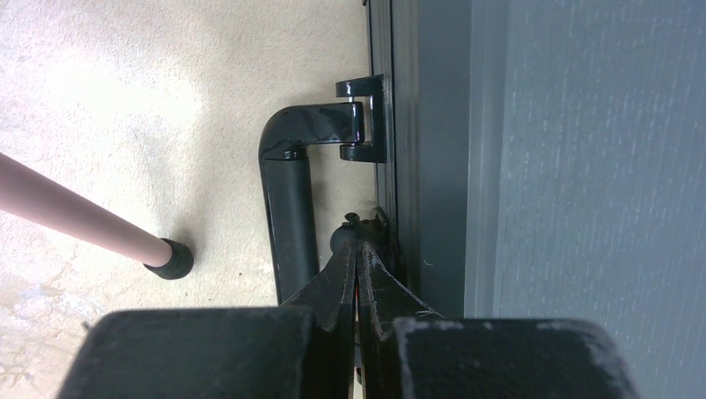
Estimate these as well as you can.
true distance the spot at x=61, y=108 to the spot at x=68, y=335: 13.0 centimetres
depth reading for the spot at x=668, y=268: 12.3 centimetres
the spot at x=623, y=120 camera distance: 10.6 centimetres
the spot at x=164, y=247 camera range: 17.2 centimetres
lens-to-spot at x=61, y=108 distance: 17.5 centimetres
farther from viewpoint the spot at x=68, y=335 vs the spot at x=49, y=183: the spot at x=68, y=335
the spot at x=73, y=78 camera distance: 17.3 centimetres
